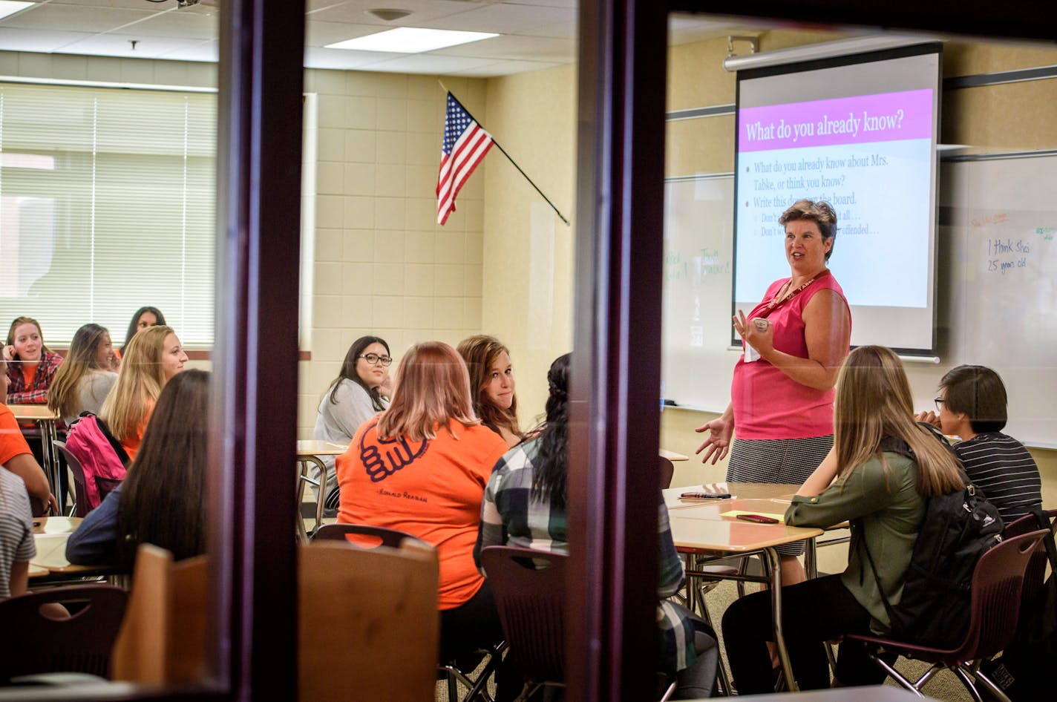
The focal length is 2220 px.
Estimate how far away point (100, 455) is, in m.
5.497
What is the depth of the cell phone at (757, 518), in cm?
656.7
